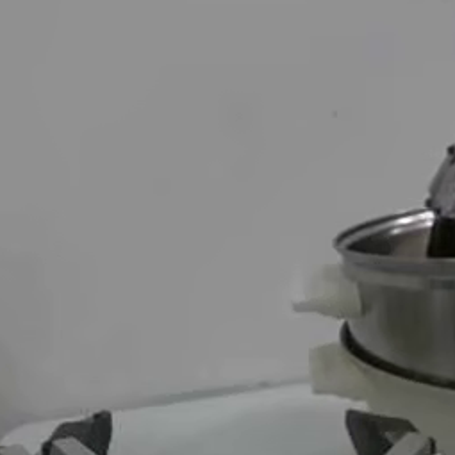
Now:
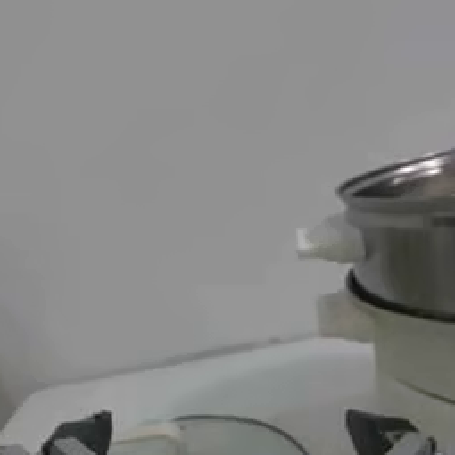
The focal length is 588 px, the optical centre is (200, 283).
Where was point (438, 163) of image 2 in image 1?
[436, 215]
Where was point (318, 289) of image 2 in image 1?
[311, 340]
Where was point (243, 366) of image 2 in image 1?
[231, 410]
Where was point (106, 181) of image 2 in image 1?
[99, 215]
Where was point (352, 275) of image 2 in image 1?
[346, 330]
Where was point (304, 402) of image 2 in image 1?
[292, 452]
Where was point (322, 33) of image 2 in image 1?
[322, 78]
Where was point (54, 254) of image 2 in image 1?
[43, 287]
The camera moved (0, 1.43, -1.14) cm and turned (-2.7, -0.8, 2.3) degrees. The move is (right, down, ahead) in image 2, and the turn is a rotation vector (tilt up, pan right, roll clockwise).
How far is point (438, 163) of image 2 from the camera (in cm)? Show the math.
Same point in image 1: (436, 215)
Lens distortion: small
With the camera's turn undone = (436, 215) rotated by (2.7, 0.8, -2.3) degrees = (444, 177)
Parallax in y = 177 - 163 = 14 px
Pixels from centre = 177 - 283 = -106 px
Depth = (focal length * move down - pixels from centre * move ahead) / parallax = (588 * 1.43 - (-106) * (-1.14)) / 14 = (840.84 - 120.84) / 14 = 720 / 14 = 51.4 cm
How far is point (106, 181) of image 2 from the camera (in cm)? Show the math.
Same point in image 1: (99, 215)
Lens distortion: small
With the camera's turn undone = (99, 215) rotated by (2.7, 0.8, -2.3) degrees = (104, 191)
Parallax in y = 191 - 181 = 10 px
Pixels from centre = 191 - 283 = -92 px
Depth = (focal length * move down - pixels from centre * move ahead) / parallax = (588 * 1.43 - (-92) * (-1.14)) / 10 = (840.84 - 104.88) / 10 = 735.96 / 10 = 73.6 cm
